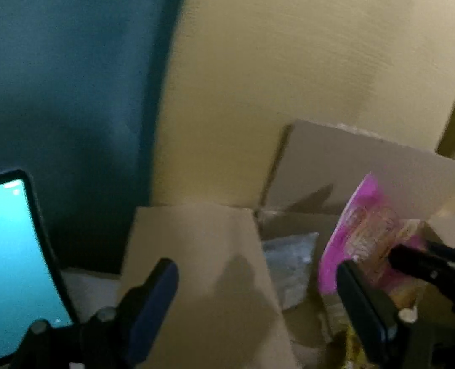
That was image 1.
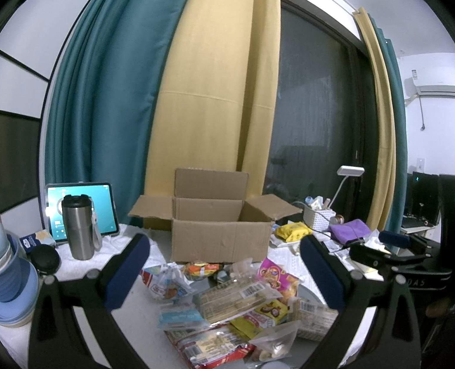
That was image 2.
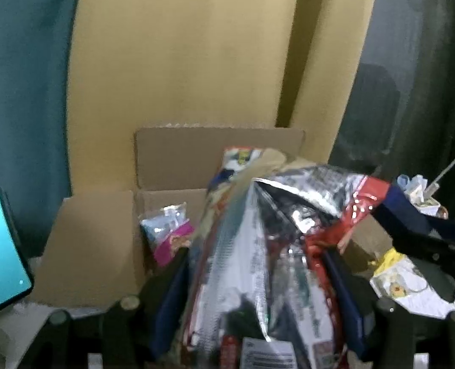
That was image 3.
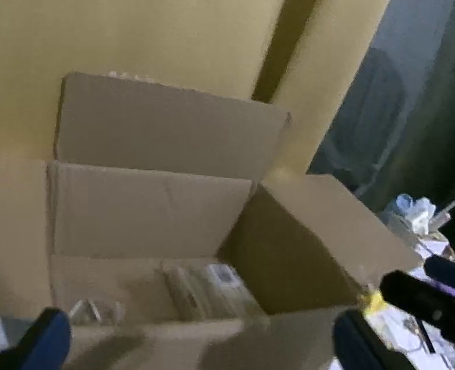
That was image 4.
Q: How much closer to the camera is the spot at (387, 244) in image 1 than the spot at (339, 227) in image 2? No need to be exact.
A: 47 centimetres
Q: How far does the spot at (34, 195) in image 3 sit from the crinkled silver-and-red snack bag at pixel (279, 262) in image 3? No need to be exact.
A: ~42 centimetres
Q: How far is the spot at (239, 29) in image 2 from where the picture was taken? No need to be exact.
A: ~52 centimetres
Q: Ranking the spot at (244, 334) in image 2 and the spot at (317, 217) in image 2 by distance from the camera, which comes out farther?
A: the spot at (317, 217) in image 2
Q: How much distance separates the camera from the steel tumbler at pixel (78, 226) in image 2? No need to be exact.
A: ~31 centimetres
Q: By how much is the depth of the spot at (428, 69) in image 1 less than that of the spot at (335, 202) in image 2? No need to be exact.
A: 89 centimetres
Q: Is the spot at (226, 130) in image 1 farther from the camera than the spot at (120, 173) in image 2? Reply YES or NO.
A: NO
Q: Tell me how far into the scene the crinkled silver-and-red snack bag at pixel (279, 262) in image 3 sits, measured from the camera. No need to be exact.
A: ~9 centimetres
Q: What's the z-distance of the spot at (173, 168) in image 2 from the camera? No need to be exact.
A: ~58 centimetres
